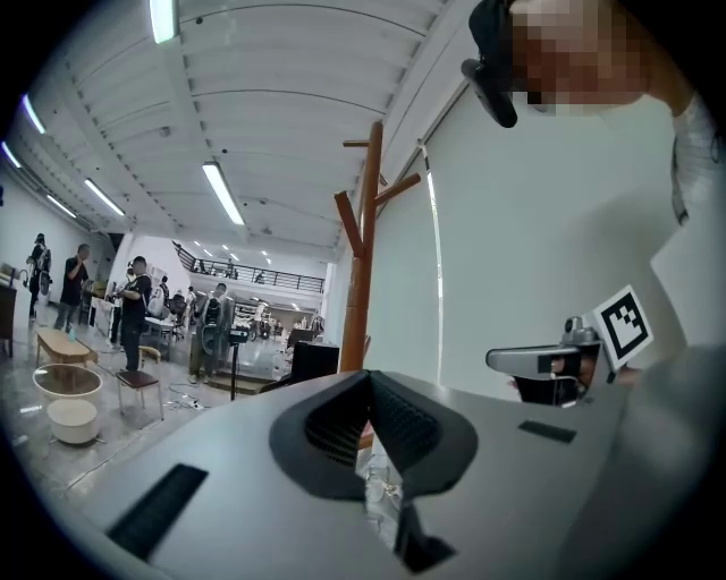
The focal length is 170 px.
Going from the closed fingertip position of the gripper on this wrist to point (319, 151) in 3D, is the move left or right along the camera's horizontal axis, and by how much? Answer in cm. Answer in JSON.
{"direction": "left", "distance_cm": 50.5}

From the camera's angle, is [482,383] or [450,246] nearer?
[482,383]

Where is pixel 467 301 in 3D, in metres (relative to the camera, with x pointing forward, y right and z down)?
(0.611, 0.398, 0.050)

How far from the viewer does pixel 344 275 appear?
2618 mm

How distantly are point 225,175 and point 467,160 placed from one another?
8.816 ft

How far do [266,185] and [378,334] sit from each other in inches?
93.00

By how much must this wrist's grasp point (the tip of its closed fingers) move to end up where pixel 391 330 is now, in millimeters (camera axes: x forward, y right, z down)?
(1099, 178, 246)

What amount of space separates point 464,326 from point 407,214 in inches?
38.43

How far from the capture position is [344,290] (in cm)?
248.4

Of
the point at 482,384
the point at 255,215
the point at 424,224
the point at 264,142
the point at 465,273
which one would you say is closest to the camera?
the point at 482,384

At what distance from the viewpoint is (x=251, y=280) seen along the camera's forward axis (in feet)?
15.012

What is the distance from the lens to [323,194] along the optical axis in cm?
211.3

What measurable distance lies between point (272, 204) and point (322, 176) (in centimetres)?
102.0

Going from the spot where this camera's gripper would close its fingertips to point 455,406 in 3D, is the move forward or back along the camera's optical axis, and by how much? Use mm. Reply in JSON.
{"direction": "back", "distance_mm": 46}

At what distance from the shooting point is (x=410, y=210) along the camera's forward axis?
1221mm

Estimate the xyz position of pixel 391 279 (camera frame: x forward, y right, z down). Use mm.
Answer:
(1365, 207, -80)

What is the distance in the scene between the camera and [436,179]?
91.7cm

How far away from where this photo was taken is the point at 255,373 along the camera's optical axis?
267.8 cm

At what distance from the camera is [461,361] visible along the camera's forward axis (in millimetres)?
584

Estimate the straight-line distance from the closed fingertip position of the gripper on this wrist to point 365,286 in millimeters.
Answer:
142

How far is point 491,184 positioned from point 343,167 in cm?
169.9

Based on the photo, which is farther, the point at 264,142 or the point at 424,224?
the point at 264,142

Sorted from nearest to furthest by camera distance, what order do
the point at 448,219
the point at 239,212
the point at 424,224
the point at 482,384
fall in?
the point at 482,384 → the point at 448,219 → the point at 424,224 → the point at 239,212

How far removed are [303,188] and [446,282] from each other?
7.156 ft

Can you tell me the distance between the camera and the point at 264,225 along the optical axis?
2.818 m

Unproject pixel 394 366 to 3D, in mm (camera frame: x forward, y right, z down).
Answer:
(1076, 187, 519)

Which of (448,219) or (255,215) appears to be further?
(255,215)
